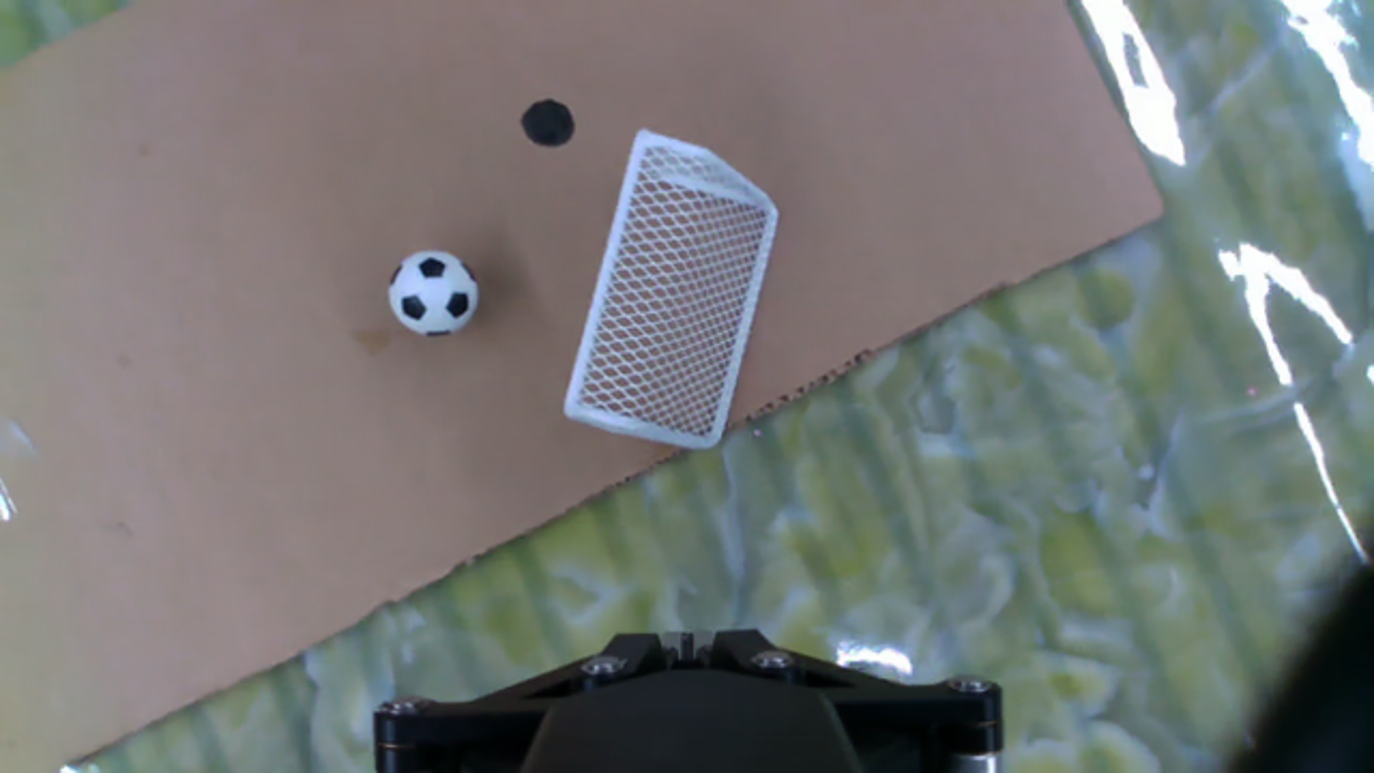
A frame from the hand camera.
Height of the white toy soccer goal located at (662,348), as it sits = 7.1 centimeters
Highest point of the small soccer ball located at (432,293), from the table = 4.3 centimeters
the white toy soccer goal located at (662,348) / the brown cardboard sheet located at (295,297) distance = 16.9 centimeters
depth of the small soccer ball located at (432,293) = 39.5 centimeters
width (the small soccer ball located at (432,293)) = 3.5 centimeters
